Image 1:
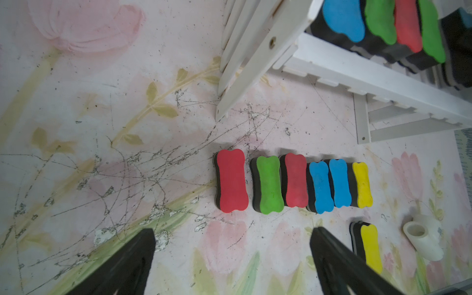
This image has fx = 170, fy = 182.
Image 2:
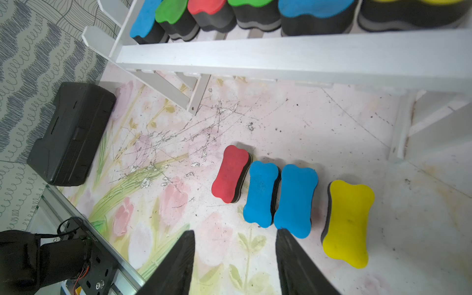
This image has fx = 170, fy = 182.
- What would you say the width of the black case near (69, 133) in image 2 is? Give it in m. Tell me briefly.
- I'd put it at 0.140 m.
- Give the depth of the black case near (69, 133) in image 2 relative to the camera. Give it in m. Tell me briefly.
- Around 0.372 m.
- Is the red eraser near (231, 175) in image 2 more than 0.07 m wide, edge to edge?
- No.
